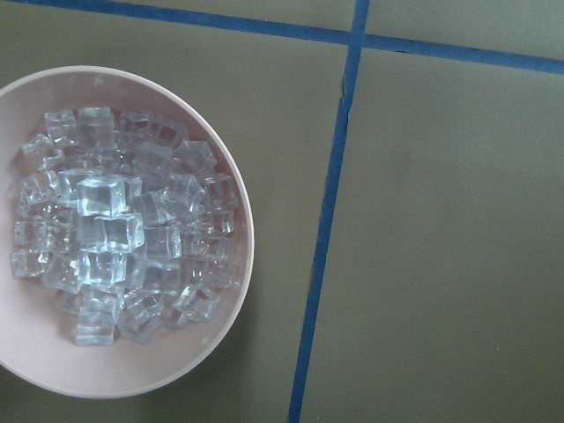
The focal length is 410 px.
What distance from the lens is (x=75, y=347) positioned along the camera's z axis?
0.953 feet

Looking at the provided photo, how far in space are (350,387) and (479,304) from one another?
12.6cm

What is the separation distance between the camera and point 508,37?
307 mm

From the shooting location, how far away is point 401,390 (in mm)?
339

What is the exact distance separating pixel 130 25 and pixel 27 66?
9.4cm

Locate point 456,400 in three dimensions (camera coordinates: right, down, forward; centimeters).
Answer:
(14.3, 15.8, 33.7)

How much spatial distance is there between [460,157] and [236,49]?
19.5cm

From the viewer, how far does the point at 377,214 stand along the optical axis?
1.073 ft

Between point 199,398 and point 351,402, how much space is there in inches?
5.11

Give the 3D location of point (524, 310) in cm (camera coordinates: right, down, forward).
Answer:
(19.4, 8.1, 32.7)

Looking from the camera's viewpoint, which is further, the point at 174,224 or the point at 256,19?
the point at 256,19

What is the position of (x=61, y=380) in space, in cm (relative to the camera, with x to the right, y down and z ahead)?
(-14.4, 11.1, 26.4)

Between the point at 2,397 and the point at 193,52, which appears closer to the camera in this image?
the point at 193,52

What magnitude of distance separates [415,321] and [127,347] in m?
0.225

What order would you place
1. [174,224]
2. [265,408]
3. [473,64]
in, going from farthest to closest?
[265,408], [473,64], [174,224]

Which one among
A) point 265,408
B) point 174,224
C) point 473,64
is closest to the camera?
point 174,224

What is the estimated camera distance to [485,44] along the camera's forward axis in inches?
12.17

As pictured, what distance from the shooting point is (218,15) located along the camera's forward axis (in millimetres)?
321

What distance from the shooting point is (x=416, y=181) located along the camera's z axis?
322 millimetres

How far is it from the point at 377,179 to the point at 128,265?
199 mm

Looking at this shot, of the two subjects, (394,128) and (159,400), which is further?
(159,400)

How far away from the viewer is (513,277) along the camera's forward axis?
1.065 feet

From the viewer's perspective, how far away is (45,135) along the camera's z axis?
0.940ft
